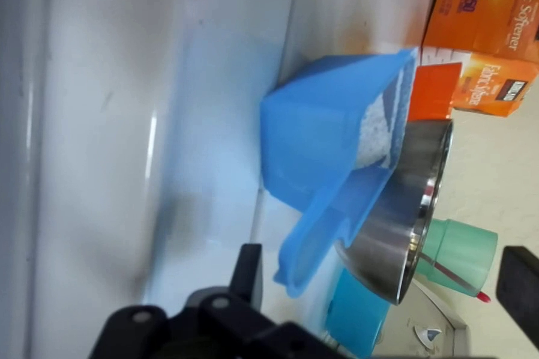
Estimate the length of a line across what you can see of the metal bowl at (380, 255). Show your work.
Real size: about 10.3 cm
Edge pixels: (364, 285), (428, 121)
Apparent size = sqrt((428 - 364)^2 + (285 - 121)^2) = 176 px
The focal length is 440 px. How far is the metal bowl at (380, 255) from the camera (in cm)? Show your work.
Depth = focal length * real size / apparent size = 440 * 10.3 / 176 = 25.8 cm
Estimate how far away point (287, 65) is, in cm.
18.3
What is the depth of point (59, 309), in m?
0.138
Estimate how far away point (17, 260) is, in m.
0.137
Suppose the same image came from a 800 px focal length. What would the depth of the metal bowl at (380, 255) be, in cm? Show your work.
Depth = focal length * real size / apparent size = 800 * 10.3 / 176 = 46.8 cm
